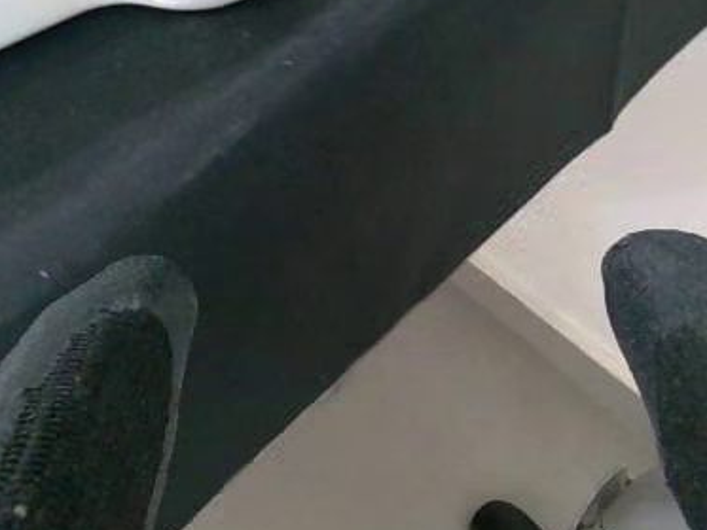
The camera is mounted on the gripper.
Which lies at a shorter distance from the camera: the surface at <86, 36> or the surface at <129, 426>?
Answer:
surface at <129, 426>
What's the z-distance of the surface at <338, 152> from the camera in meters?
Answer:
0.198
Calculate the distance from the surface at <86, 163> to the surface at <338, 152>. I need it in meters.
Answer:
0.062
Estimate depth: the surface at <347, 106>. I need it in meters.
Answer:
0.194
